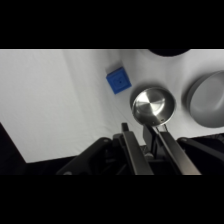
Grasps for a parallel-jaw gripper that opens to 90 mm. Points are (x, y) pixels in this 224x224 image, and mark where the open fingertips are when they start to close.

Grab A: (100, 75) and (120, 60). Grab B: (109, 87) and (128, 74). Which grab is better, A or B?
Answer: B

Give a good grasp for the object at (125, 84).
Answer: [[107, 86], [130, 74]]

